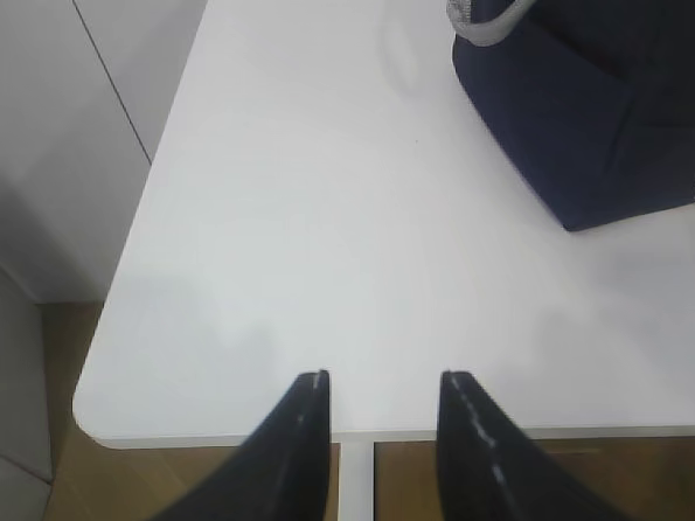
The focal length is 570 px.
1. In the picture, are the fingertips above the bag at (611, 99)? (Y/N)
N
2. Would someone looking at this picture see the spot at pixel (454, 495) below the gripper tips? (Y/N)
Y
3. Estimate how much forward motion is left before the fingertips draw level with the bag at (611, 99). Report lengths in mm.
About 248 mm
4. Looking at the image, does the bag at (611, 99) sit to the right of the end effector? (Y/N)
Y
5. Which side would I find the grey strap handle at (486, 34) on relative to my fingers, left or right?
Right
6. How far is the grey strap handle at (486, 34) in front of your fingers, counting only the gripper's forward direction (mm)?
About 294 mm
